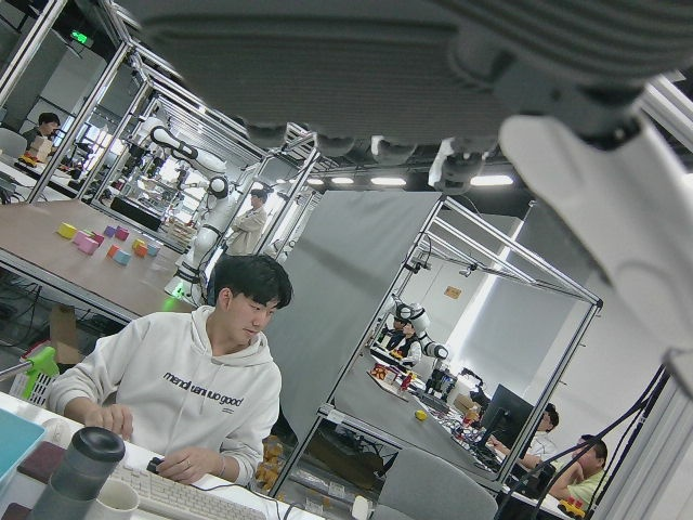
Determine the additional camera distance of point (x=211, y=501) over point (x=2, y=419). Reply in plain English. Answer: Along the optical axis, point (x=211, y=501) is offset behind point (x=2, y=419) by 0.23 m.
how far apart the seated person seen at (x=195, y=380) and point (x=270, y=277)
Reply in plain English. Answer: The segment joining the seated person seen at (x=195, y=380) and point (x=270, y=277) has a length of 0.35 m.
